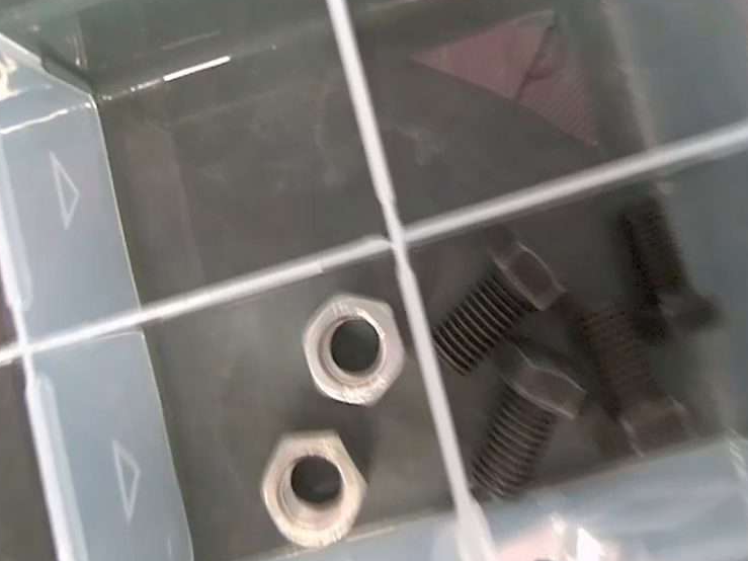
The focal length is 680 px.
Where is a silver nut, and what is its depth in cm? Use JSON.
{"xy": [319, 526], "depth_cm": 16.7}
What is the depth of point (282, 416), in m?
0.178
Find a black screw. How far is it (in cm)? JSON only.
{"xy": [542, 399], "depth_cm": 15.2}
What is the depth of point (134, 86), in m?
0.186
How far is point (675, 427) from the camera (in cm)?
15.1
